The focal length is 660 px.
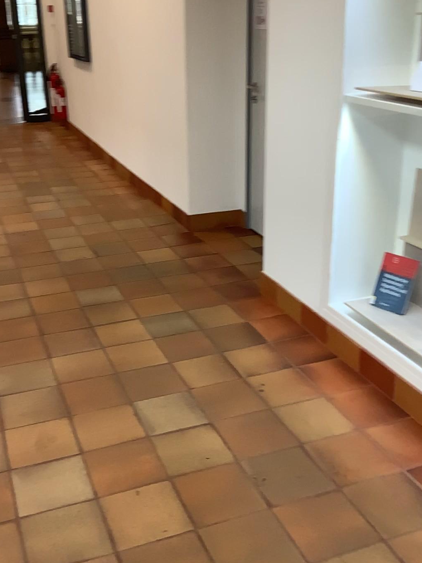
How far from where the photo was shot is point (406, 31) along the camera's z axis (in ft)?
9.08

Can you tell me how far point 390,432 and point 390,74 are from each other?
57.7 inches

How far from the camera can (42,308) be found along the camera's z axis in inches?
138

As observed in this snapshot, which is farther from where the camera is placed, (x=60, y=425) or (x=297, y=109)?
(x=297, y=109)

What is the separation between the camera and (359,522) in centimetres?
209

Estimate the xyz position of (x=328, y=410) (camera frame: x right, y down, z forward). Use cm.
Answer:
(46, 51, 266)

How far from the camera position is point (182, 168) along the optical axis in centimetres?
472

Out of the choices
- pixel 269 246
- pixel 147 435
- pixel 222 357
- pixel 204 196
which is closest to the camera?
pixel 147 435

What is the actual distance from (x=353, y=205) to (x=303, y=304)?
703 millimetres

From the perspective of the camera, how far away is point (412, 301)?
2.95 metres

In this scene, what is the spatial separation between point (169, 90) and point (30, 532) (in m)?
3.59

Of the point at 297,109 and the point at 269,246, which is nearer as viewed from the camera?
the point at 297,109

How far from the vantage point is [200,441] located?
97.4 inches

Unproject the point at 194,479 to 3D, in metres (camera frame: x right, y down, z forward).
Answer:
(-0.06, 0.67, 2.28)

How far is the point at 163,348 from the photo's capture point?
3.12 m

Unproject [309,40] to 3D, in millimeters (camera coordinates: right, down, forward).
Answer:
(451, -1101, 2984)

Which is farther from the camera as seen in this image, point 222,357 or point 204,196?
point 204,196

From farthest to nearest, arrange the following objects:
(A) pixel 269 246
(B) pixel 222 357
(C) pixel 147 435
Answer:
(A) pixel 269 246
(B) pixel 222 357
(C) pixel 147 435

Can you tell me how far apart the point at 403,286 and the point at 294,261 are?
653 mm

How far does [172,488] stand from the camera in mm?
2231

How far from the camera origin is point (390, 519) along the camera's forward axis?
6.90 feet

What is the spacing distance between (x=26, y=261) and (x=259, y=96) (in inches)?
75.2

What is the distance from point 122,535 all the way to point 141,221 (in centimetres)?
317
